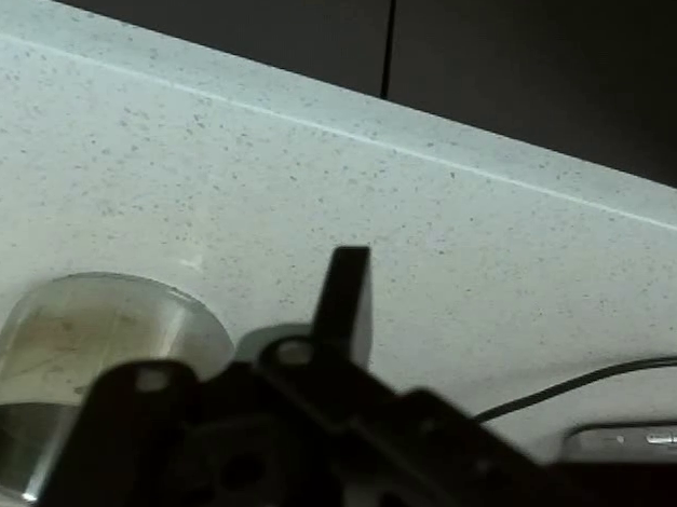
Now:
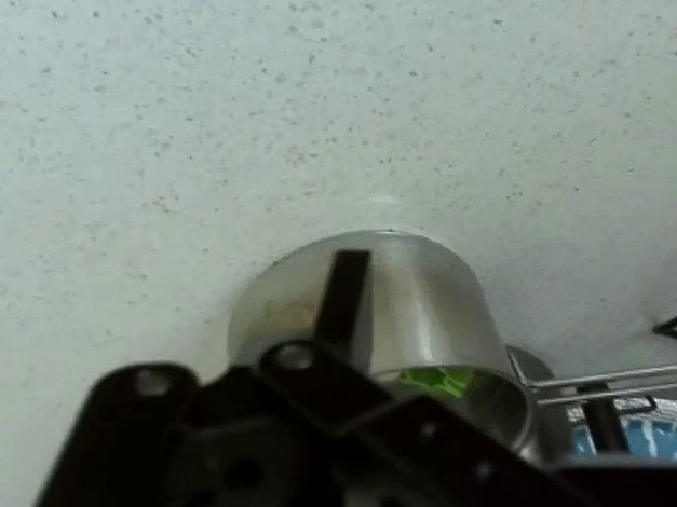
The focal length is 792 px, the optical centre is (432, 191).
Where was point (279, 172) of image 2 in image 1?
[89, 213]
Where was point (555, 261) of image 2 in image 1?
hidden
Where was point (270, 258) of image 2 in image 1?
[67, 270]
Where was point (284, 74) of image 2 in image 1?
[110, 150]
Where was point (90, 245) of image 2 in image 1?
out of view
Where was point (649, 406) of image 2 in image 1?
hidden
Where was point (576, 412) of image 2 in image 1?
hidden
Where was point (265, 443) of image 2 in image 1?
on the gripper
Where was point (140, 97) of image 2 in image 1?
out of view
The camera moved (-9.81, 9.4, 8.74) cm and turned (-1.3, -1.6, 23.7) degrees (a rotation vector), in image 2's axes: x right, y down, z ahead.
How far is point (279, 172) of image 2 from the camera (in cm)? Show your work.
Same point in image 1: (89, 213)
Lens distortion: small
Corrected for the turn = (89, 213) rotated by (1.3, 1.6, -23.7) degrees = (149, 325)
Disparity in y = 325 - 172 = 153 px
Pixels from centre = 325 - 191 = 134 px
Depth = (focal length · move down - pixels from centre · move ahead) / disparity = (792 · 9.4 - 134 · 8.74) / 153 = (7444.8 - 1171.16) / 153 = 6273.64 / 153 = 41.0 cm
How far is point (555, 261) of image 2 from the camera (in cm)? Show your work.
Same point in image 1: hidden, so can't triangulate
Estimated depth ≈ 52.6 cm
